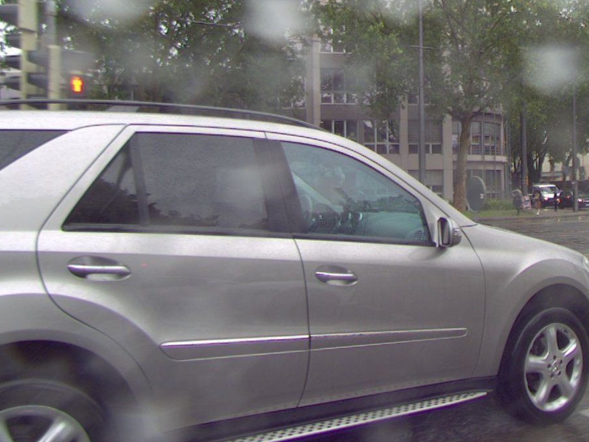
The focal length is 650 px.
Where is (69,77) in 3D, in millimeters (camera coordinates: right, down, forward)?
(-2872, -1803, 8742)

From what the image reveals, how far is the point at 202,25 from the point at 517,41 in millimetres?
19580

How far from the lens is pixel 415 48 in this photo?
37.4 m

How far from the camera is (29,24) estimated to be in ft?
28.8

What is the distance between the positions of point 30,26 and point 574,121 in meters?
72.0

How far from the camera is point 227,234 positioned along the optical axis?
2.94m

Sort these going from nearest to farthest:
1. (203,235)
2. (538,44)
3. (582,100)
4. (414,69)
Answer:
1. (203,235)
2. (538,44)
3. (414,69)
4. (582,100)

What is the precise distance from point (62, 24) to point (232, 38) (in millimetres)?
13982

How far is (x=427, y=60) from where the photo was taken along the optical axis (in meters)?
36.7

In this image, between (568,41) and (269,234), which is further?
(568,41)

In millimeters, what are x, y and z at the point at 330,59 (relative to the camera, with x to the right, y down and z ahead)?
(2965, -12601, 51798)

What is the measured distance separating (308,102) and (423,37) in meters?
17.9

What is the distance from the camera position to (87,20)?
2472 cm

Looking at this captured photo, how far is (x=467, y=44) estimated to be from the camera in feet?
116

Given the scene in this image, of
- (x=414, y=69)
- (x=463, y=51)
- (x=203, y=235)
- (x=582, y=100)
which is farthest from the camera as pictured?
(x=582, y=100)

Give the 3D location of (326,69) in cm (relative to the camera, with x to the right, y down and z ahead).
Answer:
(265, -1185, 5209)

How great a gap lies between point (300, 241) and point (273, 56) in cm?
4141

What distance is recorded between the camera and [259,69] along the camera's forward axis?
1474 inches

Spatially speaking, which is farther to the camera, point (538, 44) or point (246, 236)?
point (538, 44)

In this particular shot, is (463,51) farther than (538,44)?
Yes

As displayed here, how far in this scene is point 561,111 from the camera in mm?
70077

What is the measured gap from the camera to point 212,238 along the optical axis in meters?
2.92

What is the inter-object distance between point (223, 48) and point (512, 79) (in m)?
18.3
